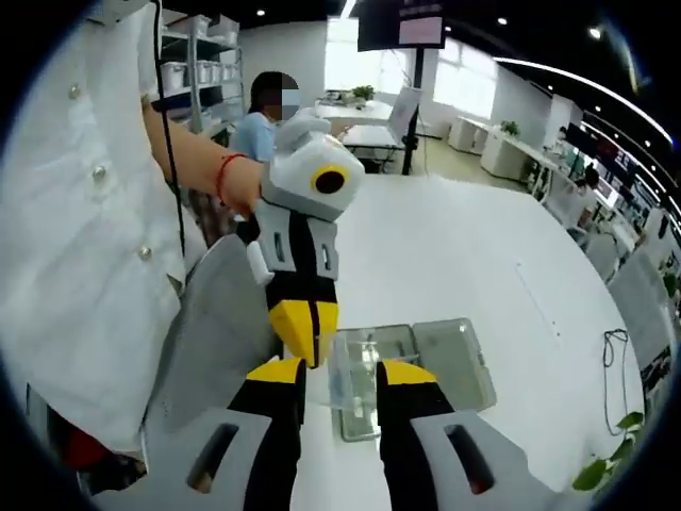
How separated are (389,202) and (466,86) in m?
5.140

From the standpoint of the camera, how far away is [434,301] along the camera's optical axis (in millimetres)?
398

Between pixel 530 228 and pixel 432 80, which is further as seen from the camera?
pixel 432 80

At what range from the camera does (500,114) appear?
11.314ft

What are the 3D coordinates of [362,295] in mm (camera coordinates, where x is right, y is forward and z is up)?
(39, 408, -64)

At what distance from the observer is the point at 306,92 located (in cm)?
349.0

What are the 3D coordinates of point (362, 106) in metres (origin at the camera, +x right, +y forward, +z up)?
(0.274, 2.411, 1.979)

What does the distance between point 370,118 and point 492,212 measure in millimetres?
1670

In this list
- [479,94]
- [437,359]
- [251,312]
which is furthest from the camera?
[479,94]

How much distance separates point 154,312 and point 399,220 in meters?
0.560

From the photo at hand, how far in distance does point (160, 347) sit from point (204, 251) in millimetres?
152

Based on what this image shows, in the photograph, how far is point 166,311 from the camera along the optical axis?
164 mm

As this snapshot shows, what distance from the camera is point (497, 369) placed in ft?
0.949

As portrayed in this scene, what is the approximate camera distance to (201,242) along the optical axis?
0.874ft

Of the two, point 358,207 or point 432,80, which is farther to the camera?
point 432,80

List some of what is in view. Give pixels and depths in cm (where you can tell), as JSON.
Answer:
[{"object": "box", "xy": [453, 360], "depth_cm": 29.1}, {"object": "person", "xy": [267, 117]}, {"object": "divider", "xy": [349, 381]}]

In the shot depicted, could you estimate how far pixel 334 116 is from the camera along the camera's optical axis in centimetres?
180.7

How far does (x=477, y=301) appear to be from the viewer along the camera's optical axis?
396mm
